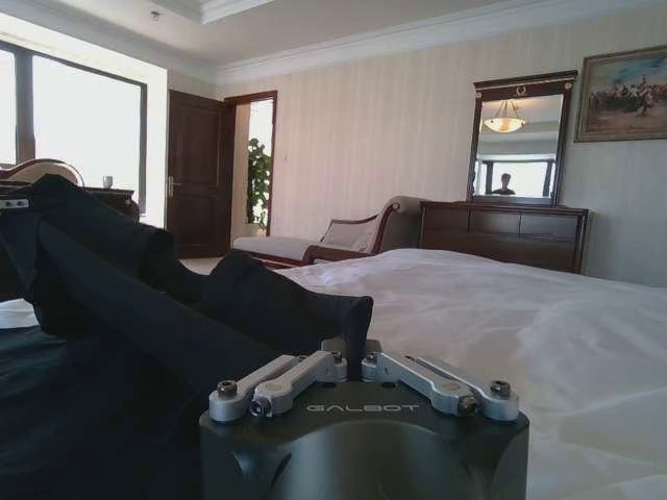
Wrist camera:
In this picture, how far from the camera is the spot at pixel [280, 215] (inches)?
It's about 189 in away.
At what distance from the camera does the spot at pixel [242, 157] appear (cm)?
549 cm from the camera.
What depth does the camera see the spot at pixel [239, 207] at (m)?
It's roughly 5.56 m from the lens.
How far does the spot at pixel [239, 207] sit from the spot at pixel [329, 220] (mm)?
About 1722 mm, straight-line.
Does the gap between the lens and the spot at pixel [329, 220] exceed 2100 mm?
Yep
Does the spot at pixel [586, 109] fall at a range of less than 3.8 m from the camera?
Yep
